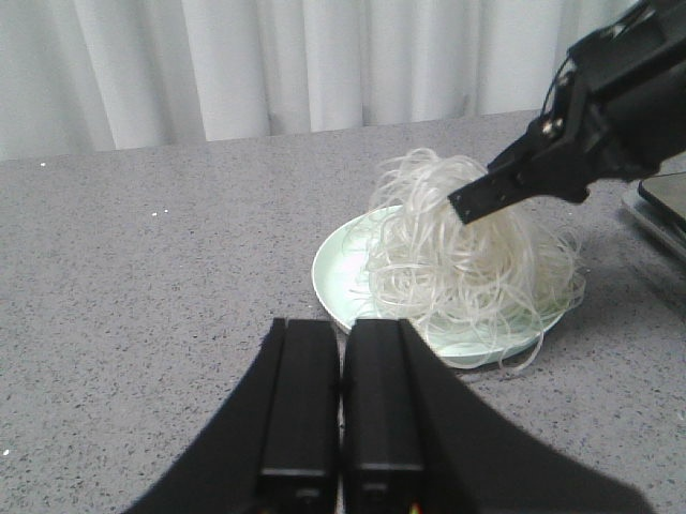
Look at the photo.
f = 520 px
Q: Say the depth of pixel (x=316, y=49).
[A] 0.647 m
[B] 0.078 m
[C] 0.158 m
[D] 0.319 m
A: [A] 0.647 m
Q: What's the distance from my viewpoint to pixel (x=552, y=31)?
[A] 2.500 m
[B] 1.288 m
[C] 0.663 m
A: [C] 0.663 m
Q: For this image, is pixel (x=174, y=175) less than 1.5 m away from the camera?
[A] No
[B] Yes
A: [B] Yes
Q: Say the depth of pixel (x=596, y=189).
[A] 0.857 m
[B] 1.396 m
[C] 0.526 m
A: [C] 0.526 m
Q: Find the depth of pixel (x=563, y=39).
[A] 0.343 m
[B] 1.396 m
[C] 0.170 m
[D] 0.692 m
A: [D] 0.692 m
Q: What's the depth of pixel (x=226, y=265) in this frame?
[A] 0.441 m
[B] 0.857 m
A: [A] 0.441 m
